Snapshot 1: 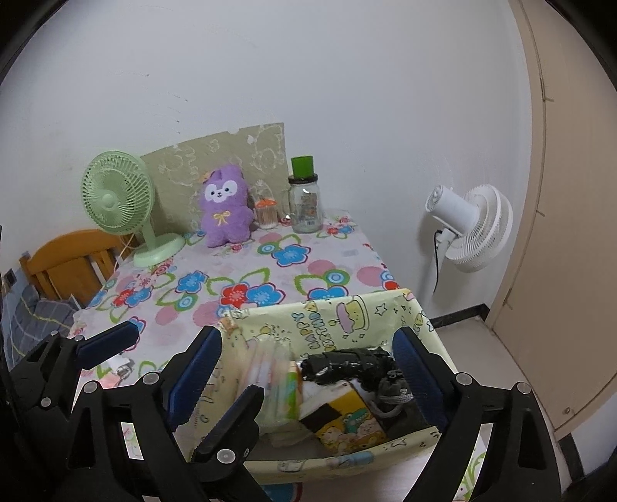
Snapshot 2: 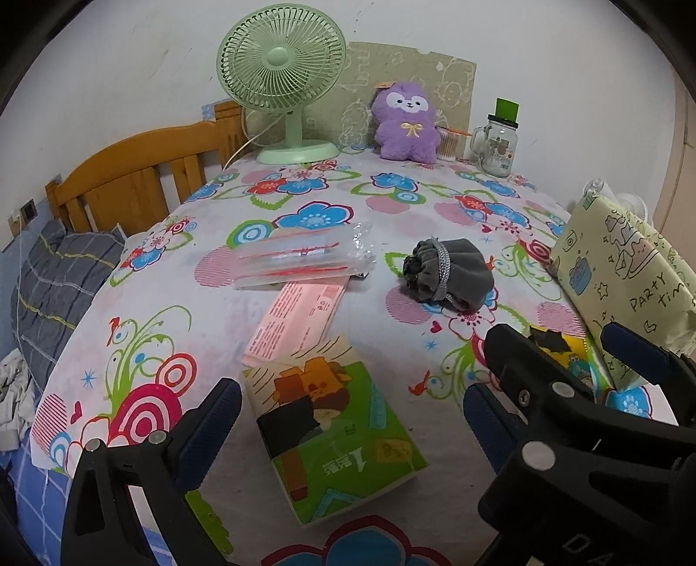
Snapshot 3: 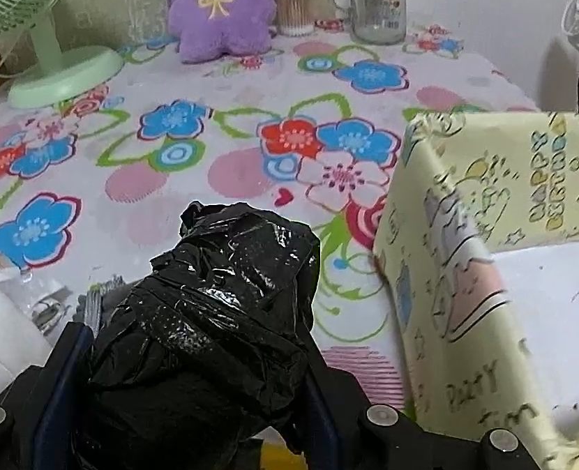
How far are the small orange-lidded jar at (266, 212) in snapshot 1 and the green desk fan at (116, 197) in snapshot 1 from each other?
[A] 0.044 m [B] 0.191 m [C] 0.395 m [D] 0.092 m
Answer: [C]
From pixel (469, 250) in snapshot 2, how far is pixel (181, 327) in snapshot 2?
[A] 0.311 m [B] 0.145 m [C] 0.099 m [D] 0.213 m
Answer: [D]
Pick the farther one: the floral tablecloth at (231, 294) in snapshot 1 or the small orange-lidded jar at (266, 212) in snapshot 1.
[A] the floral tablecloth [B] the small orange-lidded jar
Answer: [B]
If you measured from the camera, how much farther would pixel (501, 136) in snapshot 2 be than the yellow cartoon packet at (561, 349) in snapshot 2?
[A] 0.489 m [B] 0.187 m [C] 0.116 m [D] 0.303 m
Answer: [D]
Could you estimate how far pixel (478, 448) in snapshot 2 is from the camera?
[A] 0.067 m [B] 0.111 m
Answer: [B]
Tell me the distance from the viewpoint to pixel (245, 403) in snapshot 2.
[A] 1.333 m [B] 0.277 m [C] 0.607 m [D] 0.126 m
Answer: [D]
